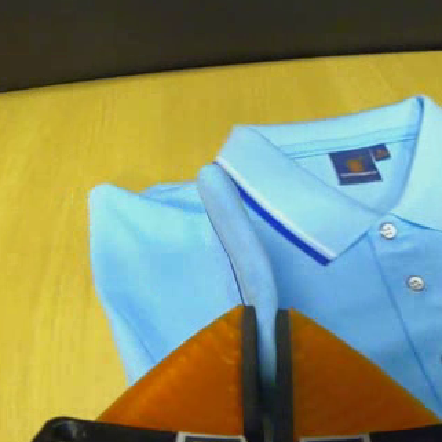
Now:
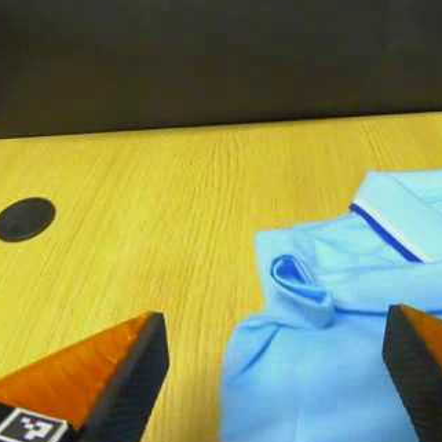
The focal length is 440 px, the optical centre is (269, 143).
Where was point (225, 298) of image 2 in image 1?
[82, 269]
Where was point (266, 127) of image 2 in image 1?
[142, 82]
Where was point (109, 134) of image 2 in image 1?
out of view
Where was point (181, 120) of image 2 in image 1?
[57, 79]
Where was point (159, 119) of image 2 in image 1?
[36, 79]
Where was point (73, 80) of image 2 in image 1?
out of view
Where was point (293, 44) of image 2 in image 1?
out of view
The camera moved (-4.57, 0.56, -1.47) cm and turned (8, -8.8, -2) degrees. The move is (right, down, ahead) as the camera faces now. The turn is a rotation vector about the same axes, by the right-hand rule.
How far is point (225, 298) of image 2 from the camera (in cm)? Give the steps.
Match in image 1: (82, 269)
Lens distortion: too large to triangulate
Estimated depth ~ 22.0 cm
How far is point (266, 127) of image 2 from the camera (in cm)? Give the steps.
Match in image 1: (142, 82)
Lens distortion: too large to triangulate
Estimated depth ~ 38.1 cm
